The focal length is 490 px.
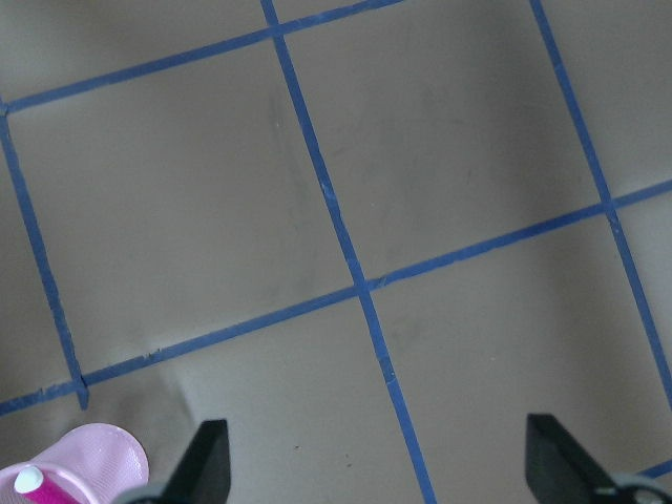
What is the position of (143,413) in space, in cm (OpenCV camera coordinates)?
(-16.0, 13.1, 40.1)

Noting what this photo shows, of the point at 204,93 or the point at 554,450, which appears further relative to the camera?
the point at 204,93

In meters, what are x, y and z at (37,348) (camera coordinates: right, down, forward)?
(-0.245, 0.077, 0.397)

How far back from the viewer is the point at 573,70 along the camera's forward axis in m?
0.442

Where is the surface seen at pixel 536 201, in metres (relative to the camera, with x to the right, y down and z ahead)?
(0.177, -0.047, 0.435)

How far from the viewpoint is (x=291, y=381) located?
1.349 ft

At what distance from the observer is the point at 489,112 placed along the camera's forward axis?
0.435 m

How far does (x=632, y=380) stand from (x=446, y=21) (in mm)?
362

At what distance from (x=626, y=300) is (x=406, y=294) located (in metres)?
0.200

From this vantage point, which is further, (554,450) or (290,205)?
(290,205)

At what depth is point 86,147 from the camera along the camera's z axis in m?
0.408

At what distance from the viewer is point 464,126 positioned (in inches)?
17.03

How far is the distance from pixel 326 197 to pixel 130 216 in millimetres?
164

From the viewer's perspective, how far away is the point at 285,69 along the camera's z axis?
423 millimetres

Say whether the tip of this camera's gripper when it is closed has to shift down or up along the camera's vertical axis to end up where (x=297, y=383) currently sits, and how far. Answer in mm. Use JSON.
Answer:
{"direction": "down", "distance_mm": 51}

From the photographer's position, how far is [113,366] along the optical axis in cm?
40.0

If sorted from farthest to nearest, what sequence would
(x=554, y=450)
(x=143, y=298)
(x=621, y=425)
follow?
(x=621, y=425)
(x=143, y=298)
(x=554, y=450)

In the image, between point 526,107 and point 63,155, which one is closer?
point 63,155

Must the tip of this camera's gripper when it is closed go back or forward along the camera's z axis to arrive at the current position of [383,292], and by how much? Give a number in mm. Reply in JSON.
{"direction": "forward", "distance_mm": 260}

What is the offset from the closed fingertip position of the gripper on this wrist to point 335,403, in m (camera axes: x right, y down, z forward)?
(-0.014, 0.069, 0.253)

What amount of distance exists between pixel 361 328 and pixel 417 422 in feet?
0.309

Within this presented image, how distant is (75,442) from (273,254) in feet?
0.663

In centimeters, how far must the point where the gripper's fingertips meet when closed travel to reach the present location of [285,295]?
26.1

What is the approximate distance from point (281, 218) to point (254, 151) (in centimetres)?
6.2

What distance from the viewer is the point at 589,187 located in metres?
0.439

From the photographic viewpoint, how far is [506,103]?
0.436 metres

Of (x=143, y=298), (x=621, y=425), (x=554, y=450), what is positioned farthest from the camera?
(x=621, y=425)
